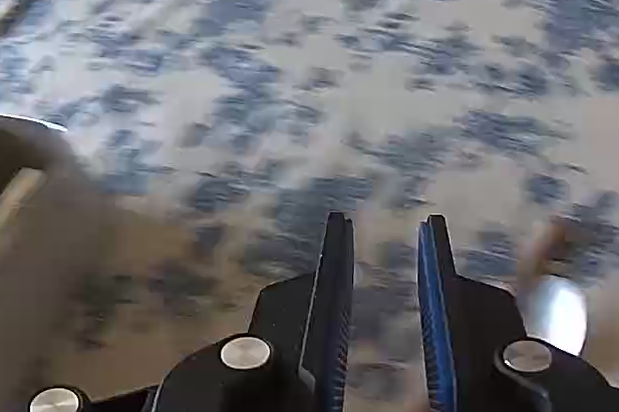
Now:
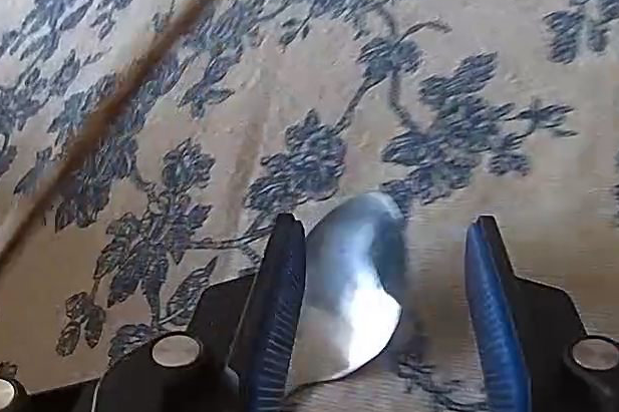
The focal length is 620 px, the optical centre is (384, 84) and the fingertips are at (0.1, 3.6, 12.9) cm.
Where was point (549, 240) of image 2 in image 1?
out of view
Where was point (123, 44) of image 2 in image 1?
[324, 154]
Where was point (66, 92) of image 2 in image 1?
[271, 186]
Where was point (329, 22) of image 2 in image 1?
[496, 157]
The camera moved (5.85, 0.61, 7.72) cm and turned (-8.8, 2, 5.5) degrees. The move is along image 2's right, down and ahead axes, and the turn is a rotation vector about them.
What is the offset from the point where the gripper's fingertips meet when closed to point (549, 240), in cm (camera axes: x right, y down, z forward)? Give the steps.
Same point in image 1: out of view, so can't triangulate
Depth by eye ~ 13.2 cm
Right of the camera ~ 3.7 cm
Down from the camera ~ 3.5 cm
Offset = (right, down, depth) - fingertips = (3.7, 3.5, 13.2) - (0.1, 3.6, 12.9) = (3.6, -0.1, 0.3) cm
Between the fingers? maybe
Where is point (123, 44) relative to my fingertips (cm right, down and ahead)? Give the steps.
Same point in image 1: (324, 154)
Lens distortion: too large to triangulate
Depth by eye ~ 21.6 cm
Right of the camera ~ -9.7 cm
Down from the camera ~ -1.5 cm
Offset = (right, down, depth) - fingertips = (-9.7, -1.5, 21.6) - (0.1, 3.6, 12.9) = (-9.8, -5.1, 8.7) cm
Between the fingers? no
